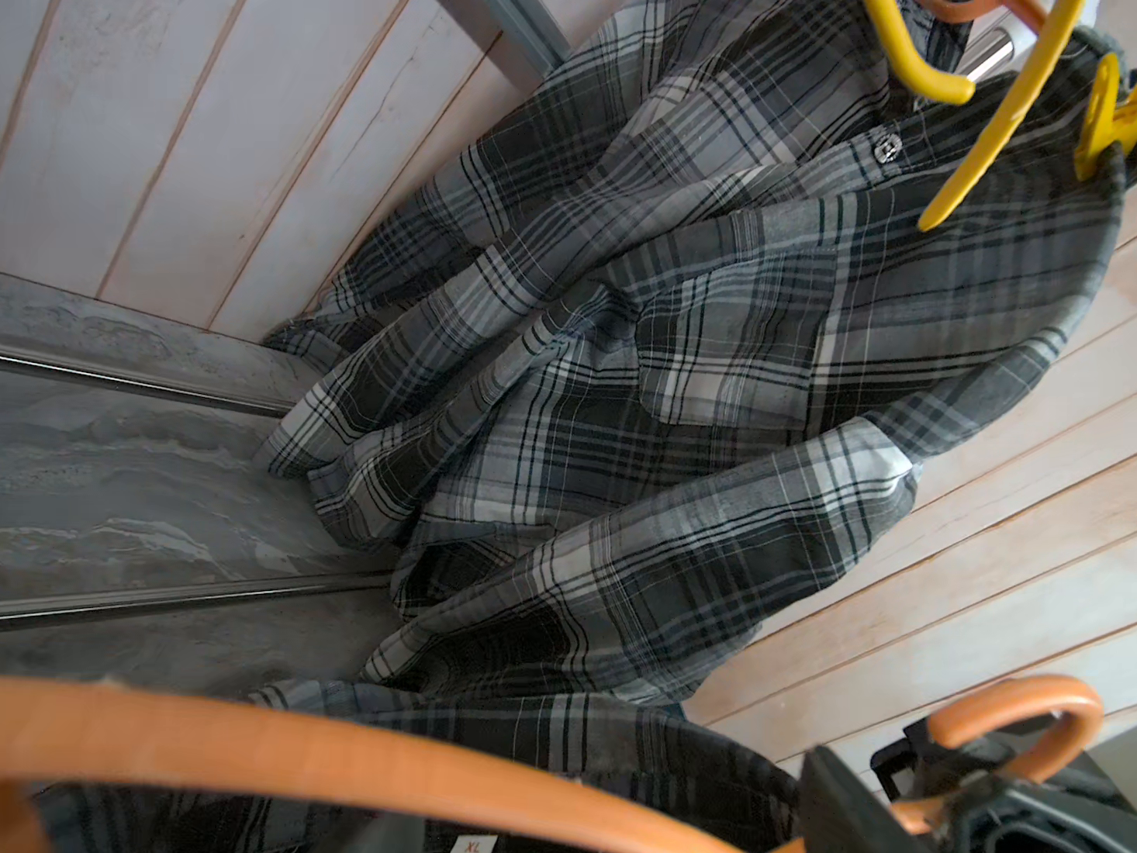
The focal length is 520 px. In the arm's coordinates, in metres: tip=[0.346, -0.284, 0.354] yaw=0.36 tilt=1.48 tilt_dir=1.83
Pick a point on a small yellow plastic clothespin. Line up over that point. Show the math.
Small yellow plastic clothespin: pixel (1115, 124)
Spot straight below the gripper: (606, 775)
Error right in the picture: about 0.066 m
Error up in the picture: about 0.192 m
Picture right, in the arm's axes = (cos(yaw), sin(yaw)) = (cos(0.36), sin(0.36)) = (0.936, 0.352)
Picture up, in the arm's axes = (-sin(yaw), cos(yaw)) = (-0.352, 0.936)
Move = error right * picture right + error up * picture up = 0.066 * (0.936, 0.352) + 0.192 * (-0.352, 0.936) = (-0.006, 0.203) m
Goal = tip + move = (0.346, -0.284) + (-0.006, 0.203) = (0.340, -0.081) m
Length of the move = sqrt((-0.006)^2 + 0.203^2) = 0.203 m
Already lined up (within 0.02 m)? 0.203 >= 0.02, so no
